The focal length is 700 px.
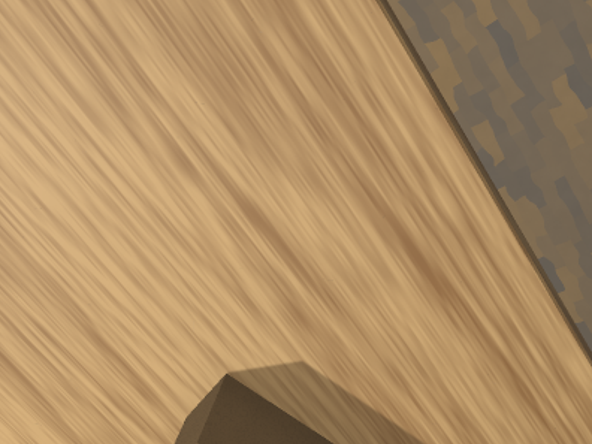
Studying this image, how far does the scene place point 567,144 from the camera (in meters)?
1.306

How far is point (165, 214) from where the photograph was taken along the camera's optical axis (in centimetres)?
50.9

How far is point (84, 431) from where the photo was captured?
24.56 inches

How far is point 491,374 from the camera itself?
0.521 meters

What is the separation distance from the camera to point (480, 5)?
1227 millimetres

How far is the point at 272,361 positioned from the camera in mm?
552

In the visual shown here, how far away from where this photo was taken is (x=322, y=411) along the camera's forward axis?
0.567 m

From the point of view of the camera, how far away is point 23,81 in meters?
0.483

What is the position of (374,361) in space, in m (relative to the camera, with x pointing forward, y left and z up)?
(0.535, -0.061, -0.108)

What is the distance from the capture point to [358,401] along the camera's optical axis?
0.555 meters

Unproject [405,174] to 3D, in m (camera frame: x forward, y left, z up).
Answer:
(0.462, -0.074, 0.032)
